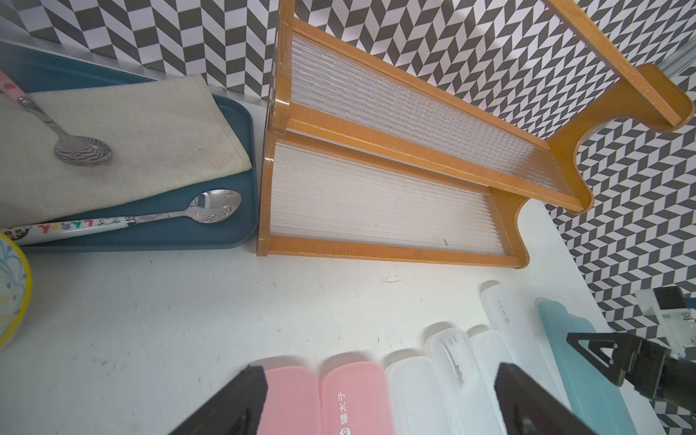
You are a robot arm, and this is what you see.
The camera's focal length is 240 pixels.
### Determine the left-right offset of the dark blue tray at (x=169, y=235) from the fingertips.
Left by 8.2 inches

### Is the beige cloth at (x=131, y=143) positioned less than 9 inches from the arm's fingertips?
No

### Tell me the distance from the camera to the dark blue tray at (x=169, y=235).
10.0 inches

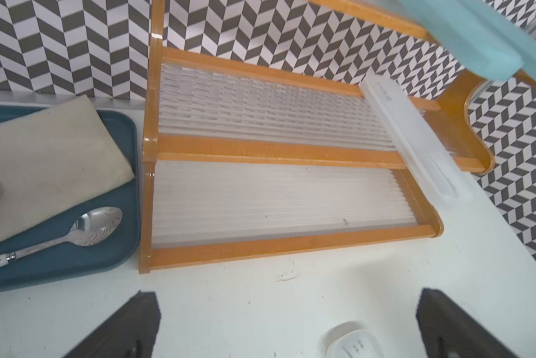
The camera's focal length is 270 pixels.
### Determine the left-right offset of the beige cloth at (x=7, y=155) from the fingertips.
Left by 12.1 inches

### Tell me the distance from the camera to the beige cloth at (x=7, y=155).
12.5 inches

